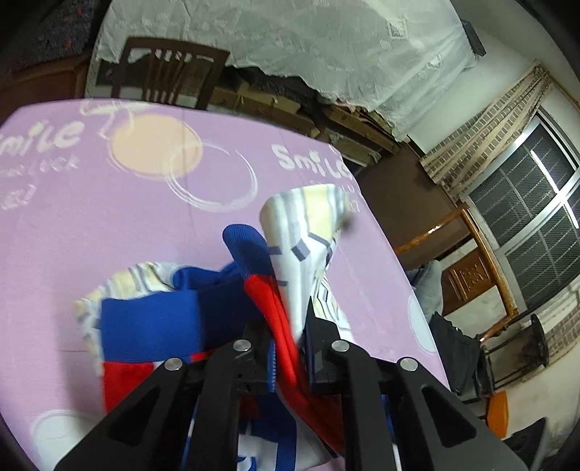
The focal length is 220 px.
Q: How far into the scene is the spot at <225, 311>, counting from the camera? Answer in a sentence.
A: Relative to the camera, the spot at <225, 311> sits at a depth of 0.160 metres.
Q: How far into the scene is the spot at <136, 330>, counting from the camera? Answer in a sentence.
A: Relative to the camera, the spot at <136, 330> sits at a depth of 0.130 metres.
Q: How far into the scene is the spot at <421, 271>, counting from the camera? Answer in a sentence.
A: Relative to the camera, the spot at <421, 271> sits at a depth of 0.684 metres.
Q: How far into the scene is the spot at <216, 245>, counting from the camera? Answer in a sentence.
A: Relative to the camera, the spot at <216, 245> sits at a depth of 0.252 metres.
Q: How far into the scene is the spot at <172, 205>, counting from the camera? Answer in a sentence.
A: Relative to the camera, the spot at <172, 205> sits at a depth of 0.241 metres.
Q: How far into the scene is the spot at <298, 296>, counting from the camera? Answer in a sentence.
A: Relative to the camera, the spot at <298, 296> sits at a depth of 0.095 metres.
